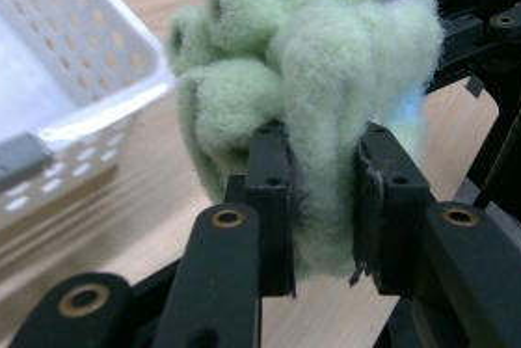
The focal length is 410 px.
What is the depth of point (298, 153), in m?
0.091
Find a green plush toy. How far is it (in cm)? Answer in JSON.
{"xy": [307, 47], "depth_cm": 8.6}
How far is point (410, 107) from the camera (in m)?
0.123
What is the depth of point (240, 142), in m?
0.099
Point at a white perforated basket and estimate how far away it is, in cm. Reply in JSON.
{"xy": [26, 54], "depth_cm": 23.6}
